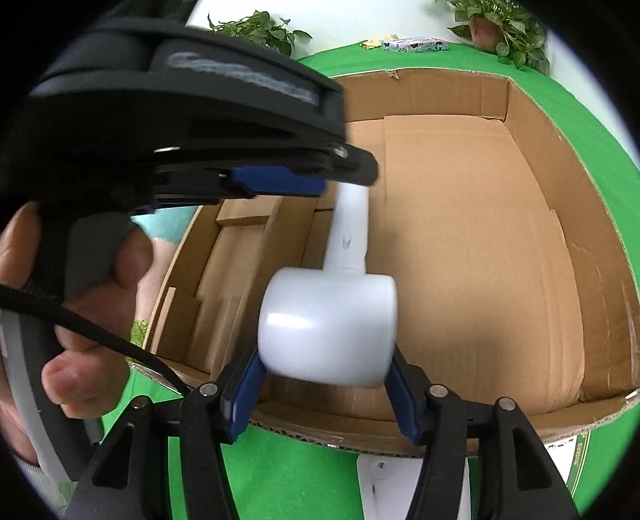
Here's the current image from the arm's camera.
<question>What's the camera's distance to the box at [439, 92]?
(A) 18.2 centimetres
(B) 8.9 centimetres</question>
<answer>A</answer>
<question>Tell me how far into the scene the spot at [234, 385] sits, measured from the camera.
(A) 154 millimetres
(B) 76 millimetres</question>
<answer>B</answer>
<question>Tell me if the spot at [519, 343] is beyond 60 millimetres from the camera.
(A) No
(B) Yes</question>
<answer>B</answer>
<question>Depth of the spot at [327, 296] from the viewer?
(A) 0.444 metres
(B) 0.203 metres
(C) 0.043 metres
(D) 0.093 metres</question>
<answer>D</answer>
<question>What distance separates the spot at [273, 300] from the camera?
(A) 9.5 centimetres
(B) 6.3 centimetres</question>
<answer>A</answer>
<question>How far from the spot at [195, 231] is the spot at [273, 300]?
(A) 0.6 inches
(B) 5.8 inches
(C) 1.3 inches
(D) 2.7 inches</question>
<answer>B</answer>
